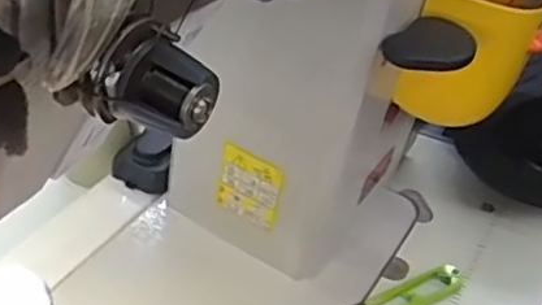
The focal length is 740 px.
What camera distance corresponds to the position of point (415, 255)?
0.578 m

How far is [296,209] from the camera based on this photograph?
1.869 feet

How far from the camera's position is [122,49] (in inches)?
7.27

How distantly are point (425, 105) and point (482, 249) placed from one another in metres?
0.147

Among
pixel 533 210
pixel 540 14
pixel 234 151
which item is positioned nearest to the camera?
pixel 540 14

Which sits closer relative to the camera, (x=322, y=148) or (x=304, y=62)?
(x=304, y=62)

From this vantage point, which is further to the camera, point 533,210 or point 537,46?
point 533,210

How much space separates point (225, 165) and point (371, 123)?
0.113 meters

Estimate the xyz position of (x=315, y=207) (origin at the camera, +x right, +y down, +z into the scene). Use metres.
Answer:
(0.034, 0.042, 0.573)

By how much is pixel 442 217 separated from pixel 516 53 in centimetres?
18.3

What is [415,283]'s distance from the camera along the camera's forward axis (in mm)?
547

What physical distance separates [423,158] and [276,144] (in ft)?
0.625

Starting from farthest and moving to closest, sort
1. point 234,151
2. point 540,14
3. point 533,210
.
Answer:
point 533,210 → point 234,151 → point 540,14

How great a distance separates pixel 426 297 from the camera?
1.763 ft

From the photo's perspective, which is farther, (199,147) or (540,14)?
(199,147)

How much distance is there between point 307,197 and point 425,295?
113 millimetres

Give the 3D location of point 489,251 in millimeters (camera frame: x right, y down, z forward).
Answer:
(171, 77, 582)

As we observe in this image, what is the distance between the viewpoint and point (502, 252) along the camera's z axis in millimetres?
582

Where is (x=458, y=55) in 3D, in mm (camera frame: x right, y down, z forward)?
(104, -54, 415)

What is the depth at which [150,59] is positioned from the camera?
0.181 meters

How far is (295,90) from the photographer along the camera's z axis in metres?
0.500

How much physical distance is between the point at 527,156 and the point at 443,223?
3.66 inches

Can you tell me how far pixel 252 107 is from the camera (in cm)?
51.7
